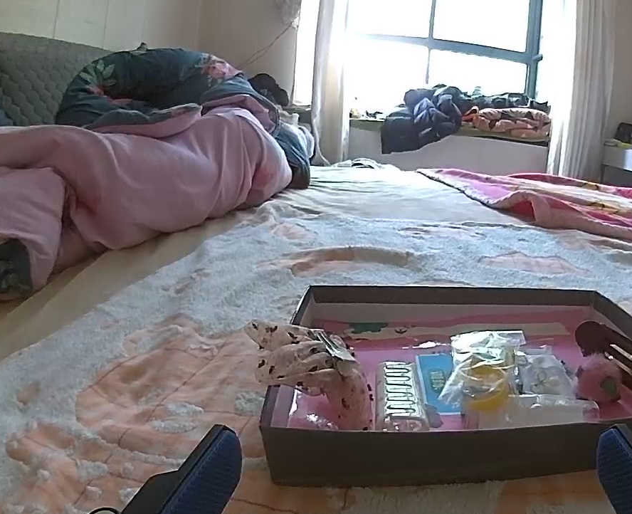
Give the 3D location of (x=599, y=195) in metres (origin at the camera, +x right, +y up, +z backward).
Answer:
(0.998, 0.253, -1.332)

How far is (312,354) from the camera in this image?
24.7 centimetres

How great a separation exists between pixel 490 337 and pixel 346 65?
8.684ft

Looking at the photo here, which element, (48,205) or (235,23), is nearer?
(48,205)

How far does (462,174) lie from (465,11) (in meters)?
2.322

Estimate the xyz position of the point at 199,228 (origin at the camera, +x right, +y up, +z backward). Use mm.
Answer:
(-220, 56, -807)

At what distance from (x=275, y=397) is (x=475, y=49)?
11.811 feet

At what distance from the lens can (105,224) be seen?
0.659 meters

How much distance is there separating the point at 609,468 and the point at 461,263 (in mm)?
536

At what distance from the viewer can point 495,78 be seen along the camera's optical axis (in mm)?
3151

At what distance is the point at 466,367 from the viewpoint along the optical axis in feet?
0.833

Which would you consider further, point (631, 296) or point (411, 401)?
point (631, 296)

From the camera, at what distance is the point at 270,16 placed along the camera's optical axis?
2.646 m

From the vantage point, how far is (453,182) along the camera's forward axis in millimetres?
1383

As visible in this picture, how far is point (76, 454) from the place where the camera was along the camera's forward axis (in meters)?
0.231

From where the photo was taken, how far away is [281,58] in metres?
2.694

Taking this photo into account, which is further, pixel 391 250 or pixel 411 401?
pixel 391 250
